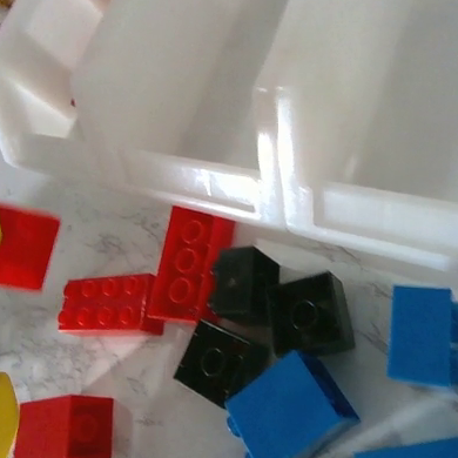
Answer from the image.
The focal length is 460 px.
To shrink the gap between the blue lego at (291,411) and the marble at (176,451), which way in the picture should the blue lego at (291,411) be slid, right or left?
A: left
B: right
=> A
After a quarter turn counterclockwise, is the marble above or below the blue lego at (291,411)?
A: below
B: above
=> A
